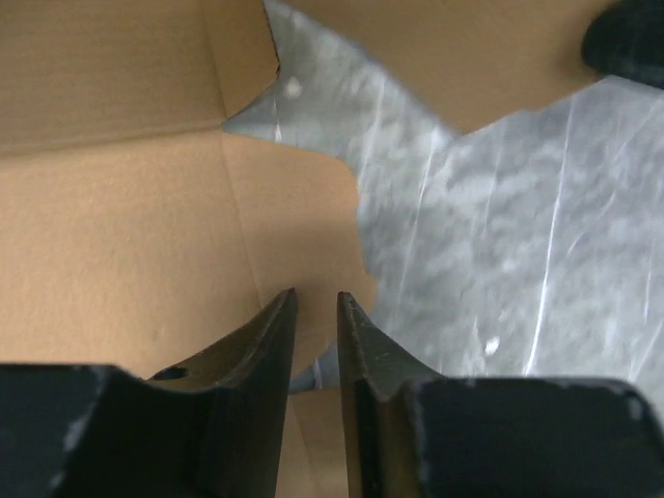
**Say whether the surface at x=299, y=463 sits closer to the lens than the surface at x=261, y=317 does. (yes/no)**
No

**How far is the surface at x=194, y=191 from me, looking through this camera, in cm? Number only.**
14.2

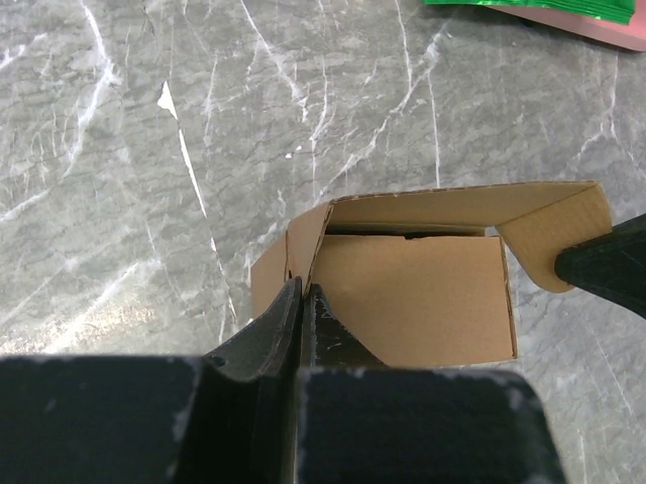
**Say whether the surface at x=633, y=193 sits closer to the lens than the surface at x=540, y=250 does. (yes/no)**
No

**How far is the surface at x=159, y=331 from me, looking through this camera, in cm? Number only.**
23.6

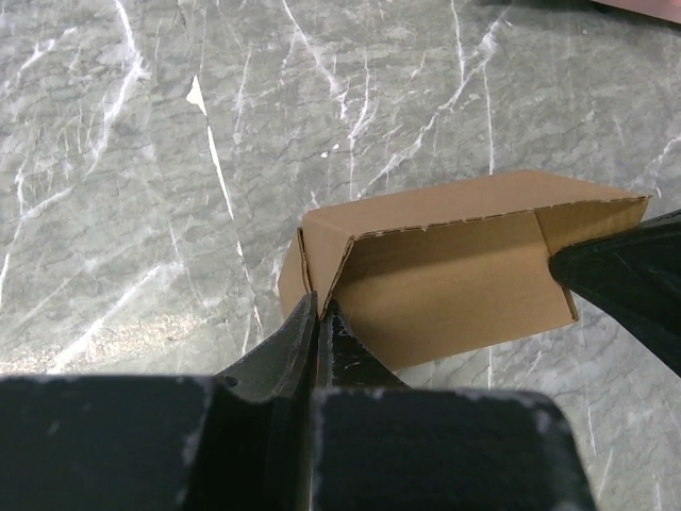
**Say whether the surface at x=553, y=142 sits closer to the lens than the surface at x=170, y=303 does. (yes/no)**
No

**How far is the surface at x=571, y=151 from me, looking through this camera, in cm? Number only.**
32.8

